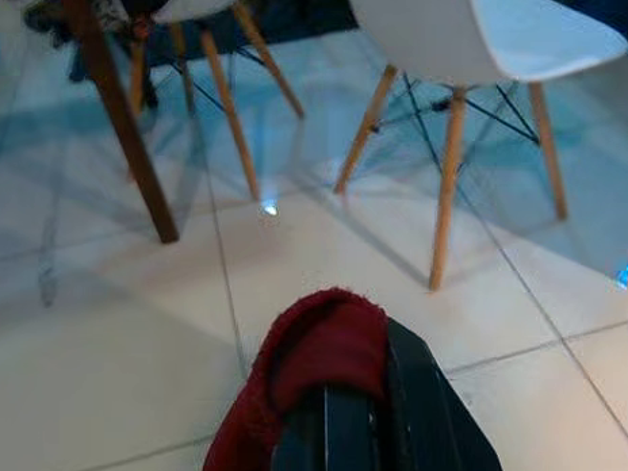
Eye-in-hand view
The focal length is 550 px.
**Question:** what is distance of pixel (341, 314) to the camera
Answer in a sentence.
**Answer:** From the lens, pixel (341, 314) is about 8.9cm away.

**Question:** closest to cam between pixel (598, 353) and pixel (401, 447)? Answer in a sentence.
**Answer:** Looking at pixel (598, 353) and pixel (401, 447), what sits nearer the lens is pixel (401, 447).

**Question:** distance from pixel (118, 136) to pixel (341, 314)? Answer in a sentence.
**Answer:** distance from pixel (118, 136) to pixel (341, 314) is roughly 104.9cm

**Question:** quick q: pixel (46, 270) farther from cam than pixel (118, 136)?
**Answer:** Yes

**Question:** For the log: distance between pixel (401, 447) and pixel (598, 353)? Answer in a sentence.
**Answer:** The actual distance between pixel (401, 447) and pixel (598, 353) is close to 101.9cm.

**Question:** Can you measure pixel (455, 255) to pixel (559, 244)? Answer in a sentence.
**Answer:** The segment joining pixel (455, 255) and pixel (559, 244) has a length of 21.6cm.

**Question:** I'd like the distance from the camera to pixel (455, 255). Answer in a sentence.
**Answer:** In this image, the depth of pixel (455, 255) is roughly 113.1cm.

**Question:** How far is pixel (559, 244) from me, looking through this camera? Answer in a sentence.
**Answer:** The estimated depth of pixel (559, 244) from the camera is 112.4cm.

